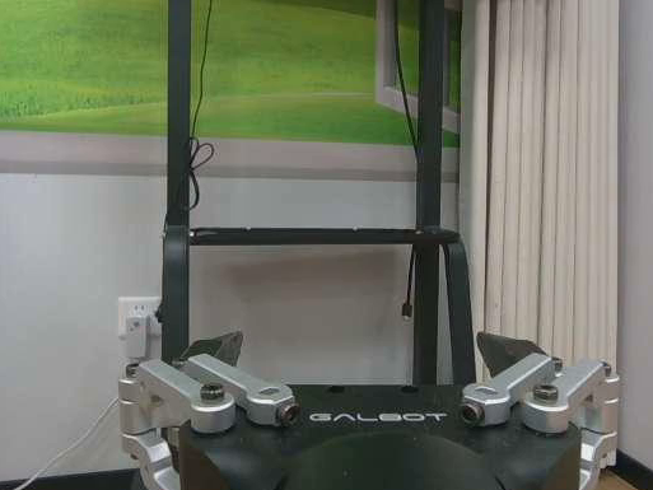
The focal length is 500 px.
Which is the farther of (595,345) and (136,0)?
(595,345)

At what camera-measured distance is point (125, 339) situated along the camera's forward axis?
1.06 metres

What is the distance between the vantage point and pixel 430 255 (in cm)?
107.2

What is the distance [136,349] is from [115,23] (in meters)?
0.67

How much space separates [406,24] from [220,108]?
474mm

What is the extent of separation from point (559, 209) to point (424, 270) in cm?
33.9

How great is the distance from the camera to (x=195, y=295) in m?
1.09

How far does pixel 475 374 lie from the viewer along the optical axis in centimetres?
93.7

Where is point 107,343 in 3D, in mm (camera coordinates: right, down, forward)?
(-461, 206, 1062)

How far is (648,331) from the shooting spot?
1.10 m

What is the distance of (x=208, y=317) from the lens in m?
1.10

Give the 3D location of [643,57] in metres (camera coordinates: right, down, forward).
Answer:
(0.713, -0.421, 1.084)

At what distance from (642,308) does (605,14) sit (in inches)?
26.54

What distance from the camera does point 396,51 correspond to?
1.14 m

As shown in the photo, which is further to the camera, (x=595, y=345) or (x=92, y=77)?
(x=595, y=345)

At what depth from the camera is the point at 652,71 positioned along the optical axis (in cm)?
106.4

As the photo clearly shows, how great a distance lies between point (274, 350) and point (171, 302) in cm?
37.8

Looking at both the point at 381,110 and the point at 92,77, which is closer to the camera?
the point at 92,77

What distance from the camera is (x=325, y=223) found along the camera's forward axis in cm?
113.0

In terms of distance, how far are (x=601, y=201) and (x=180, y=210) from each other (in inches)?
36.19

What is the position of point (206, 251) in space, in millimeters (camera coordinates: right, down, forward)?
(-259, 13, 1089)
